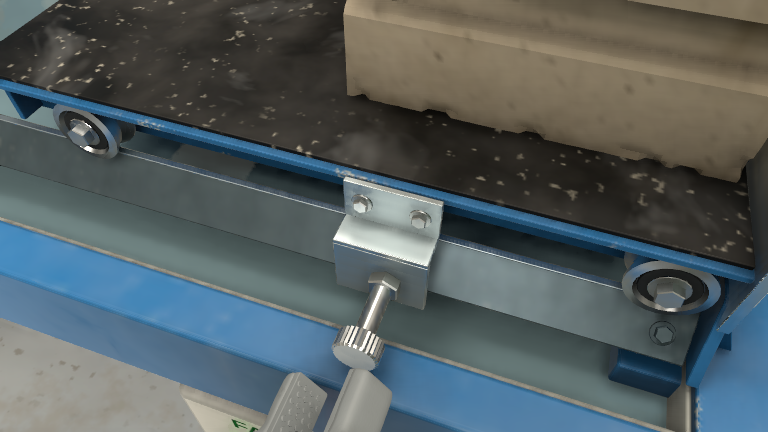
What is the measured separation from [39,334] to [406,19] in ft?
4.257

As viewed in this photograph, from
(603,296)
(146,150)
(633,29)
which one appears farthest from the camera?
(146,150)

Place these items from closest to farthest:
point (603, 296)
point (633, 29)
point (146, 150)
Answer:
point (633, 29) < point (603, 296) < point (146, 150)

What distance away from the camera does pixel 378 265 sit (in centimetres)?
28.5

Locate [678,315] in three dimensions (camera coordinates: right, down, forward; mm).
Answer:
(145, 49, 281)

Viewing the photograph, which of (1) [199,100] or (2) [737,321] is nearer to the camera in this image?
(2) [737,321]

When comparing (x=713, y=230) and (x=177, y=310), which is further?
(x=177, y=310)

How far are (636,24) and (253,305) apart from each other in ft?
0.751

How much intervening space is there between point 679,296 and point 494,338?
0.106 metres

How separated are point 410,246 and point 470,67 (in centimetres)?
9.1

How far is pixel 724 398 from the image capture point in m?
0.276

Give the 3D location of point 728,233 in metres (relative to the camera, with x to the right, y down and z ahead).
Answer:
(0.151, 0.008, 0.249)

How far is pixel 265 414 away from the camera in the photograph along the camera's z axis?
0.350m

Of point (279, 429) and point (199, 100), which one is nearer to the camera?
point (279, 429)

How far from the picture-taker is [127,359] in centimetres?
35.9

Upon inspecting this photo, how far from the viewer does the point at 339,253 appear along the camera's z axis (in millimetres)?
289

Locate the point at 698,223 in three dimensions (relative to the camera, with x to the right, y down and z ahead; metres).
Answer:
(0.140, 0.003, 0.253)

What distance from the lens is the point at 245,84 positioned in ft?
1.039

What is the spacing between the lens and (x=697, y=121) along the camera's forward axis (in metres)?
0.254

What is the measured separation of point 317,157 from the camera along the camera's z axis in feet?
0.919

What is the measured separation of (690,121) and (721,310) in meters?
0.087

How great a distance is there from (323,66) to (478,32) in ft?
0.340

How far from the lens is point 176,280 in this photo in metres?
0.317
